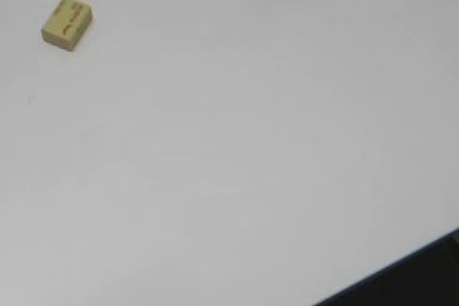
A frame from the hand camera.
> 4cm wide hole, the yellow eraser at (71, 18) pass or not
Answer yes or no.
yes
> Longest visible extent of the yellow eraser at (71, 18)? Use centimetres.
approx. 3.4cm
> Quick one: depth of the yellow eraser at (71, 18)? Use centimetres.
approx. 40.5cm
